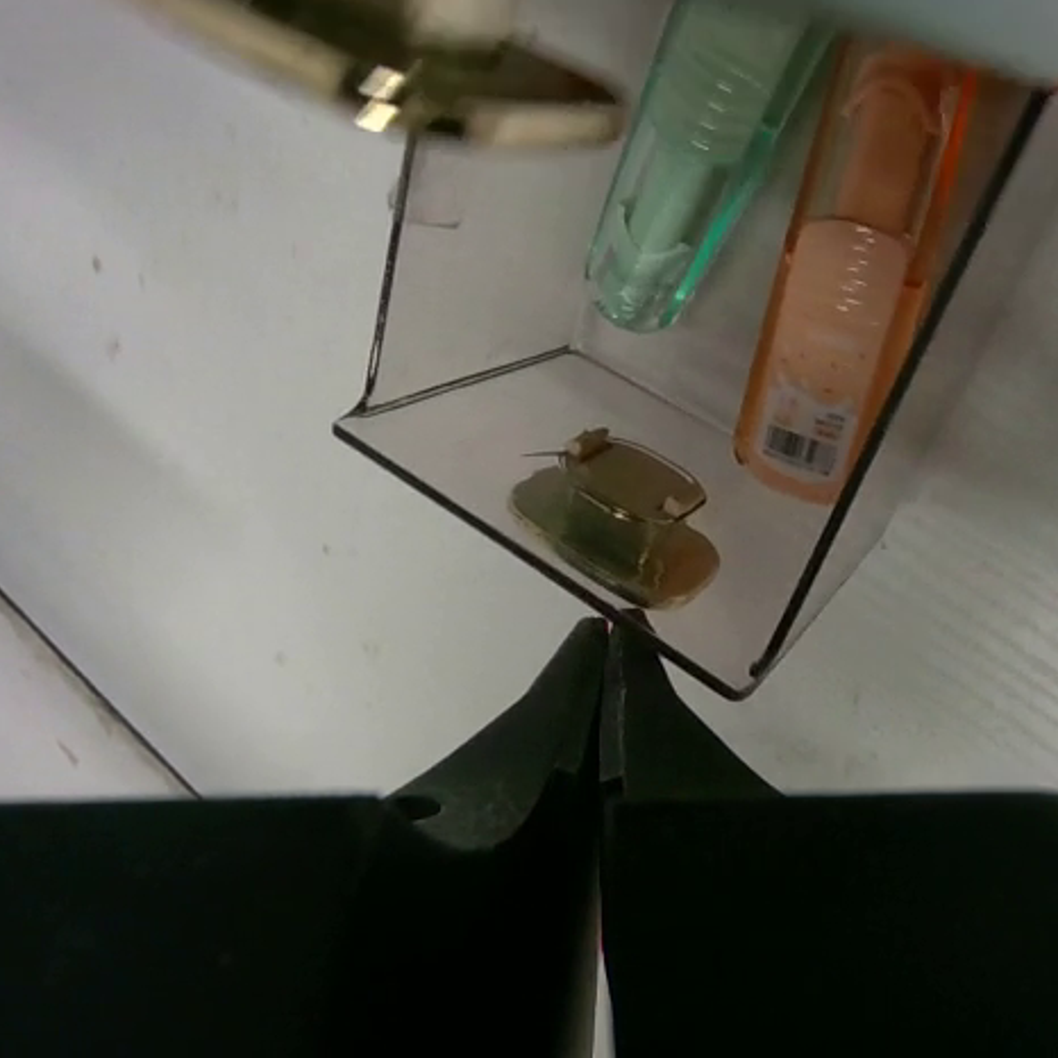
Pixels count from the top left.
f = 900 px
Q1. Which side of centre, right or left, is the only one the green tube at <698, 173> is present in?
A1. right

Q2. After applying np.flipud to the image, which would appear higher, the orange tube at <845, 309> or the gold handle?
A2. the gold handle

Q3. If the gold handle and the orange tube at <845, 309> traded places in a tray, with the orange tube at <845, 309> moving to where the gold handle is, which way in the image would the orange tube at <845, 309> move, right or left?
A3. left

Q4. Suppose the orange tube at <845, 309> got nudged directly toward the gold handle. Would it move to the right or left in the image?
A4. left

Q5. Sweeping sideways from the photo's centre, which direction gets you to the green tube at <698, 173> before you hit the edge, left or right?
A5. right

